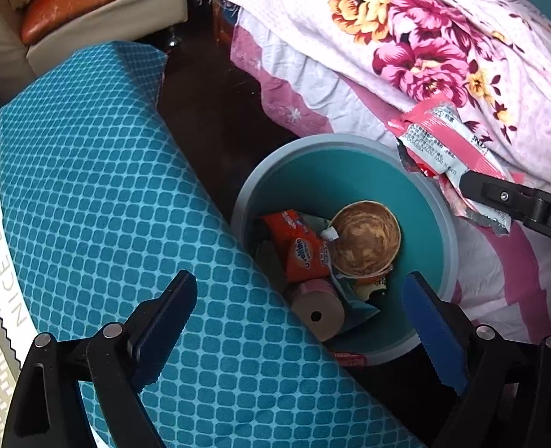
Report the depth value at the spot at pixel [374, 30]. Roughly is fine.
27 cm
distance the spot at pixel [193, 409] and the spot at pixel [374, 30]
Roughly is fine.
42 cm
Tell me how far into the scene the spot at pixel [433, 42] sits, measured from the camera. Roughly is fine.
23 cm
